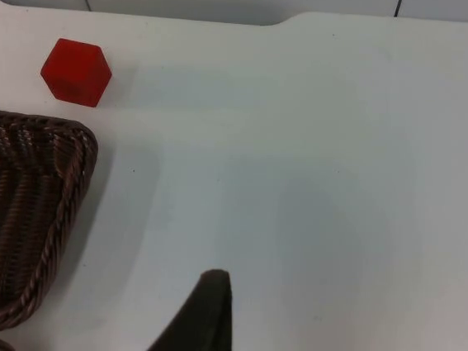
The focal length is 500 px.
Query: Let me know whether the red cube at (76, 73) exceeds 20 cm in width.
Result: Nope
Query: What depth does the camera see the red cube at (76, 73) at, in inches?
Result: Its depth is about 20.8 in.
